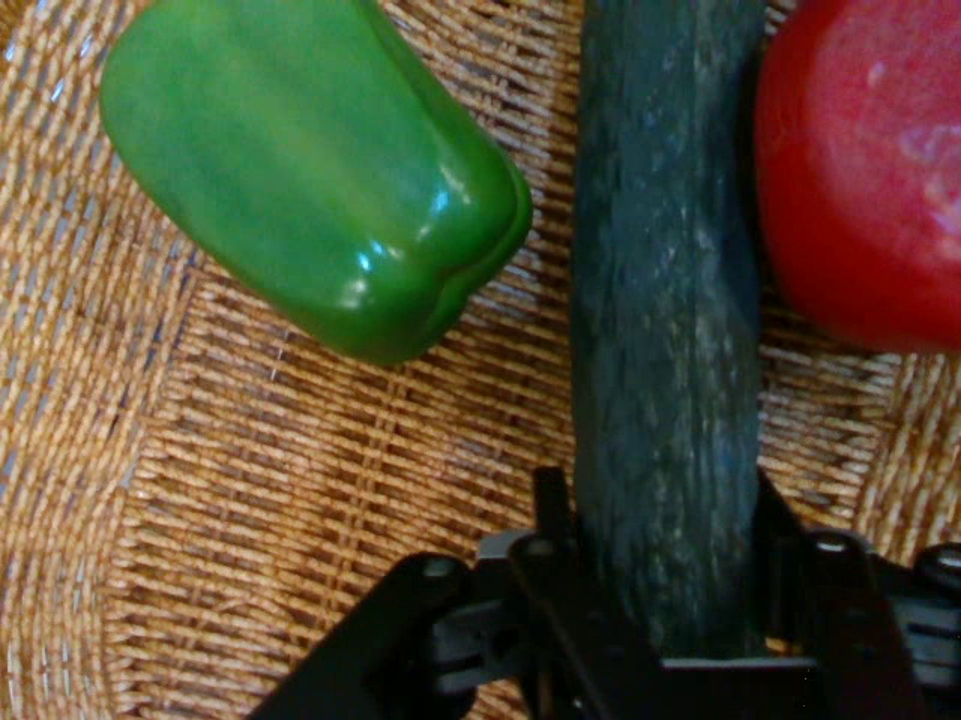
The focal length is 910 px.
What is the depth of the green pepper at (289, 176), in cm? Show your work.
Real size ≈ 5.7 cm
Edges: (212, 254), (414, 52)
Apparent size = √((414 - 212)² + (254 - 52)²) = 286 px
Distance from the camera = focal length × real size / apparent size = 910 × 5.7 / 286 = 18.1 cm
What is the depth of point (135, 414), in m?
0.233
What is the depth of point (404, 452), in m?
0.230
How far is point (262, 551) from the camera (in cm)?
23.1
